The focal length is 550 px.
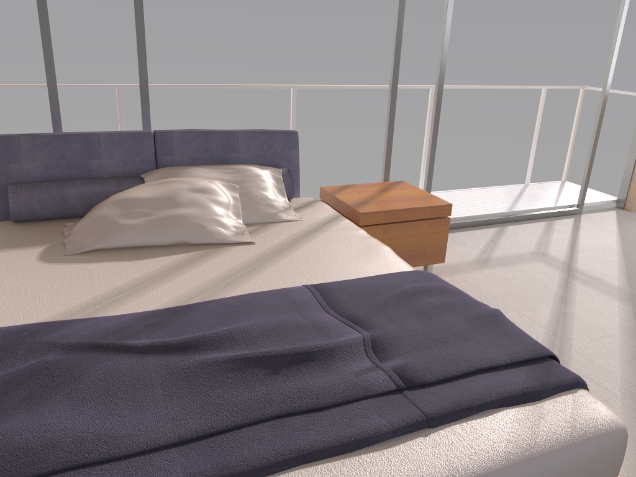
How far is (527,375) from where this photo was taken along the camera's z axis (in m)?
1.62

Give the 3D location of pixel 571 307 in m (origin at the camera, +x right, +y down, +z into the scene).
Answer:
(1.54, 0.42, 3.35)

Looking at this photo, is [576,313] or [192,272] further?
[576,313]

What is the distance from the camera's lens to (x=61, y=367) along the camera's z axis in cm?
152

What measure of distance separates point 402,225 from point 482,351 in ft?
5.14

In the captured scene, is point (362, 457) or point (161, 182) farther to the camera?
point (161, 182)

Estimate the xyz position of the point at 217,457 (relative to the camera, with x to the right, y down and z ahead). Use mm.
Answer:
(-231, 501, 1261)

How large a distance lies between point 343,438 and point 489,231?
3581mm

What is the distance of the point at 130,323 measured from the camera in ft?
5.86

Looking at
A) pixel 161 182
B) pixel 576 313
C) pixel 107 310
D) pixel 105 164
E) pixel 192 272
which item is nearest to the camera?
pixel 107 310

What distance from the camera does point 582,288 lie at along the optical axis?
3605 millimetres

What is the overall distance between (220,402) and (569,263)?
131 inches

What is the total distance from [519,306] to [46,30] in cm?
310

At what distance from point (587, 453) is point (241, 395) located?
901 mm

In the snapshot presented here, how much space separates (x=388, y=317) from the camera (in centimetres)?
188

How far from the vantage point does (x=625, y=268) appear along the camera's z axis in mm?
3969

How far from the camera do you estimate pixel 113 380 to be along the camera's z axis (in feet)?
4.87

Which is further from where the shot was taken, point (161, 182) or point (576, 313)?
point (576, 313)

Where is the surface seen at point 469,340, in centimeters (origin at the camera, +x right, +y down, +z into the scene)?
(48, 33, 176)

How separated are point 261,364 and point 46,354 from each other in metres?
0.63

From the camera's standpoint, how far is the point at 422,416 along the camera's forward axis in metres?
1.41

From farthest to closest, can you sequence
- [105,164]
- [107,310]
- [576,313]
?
[576,313] > [105,164] > [107,310]

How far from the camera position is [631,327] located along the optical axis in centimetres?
314
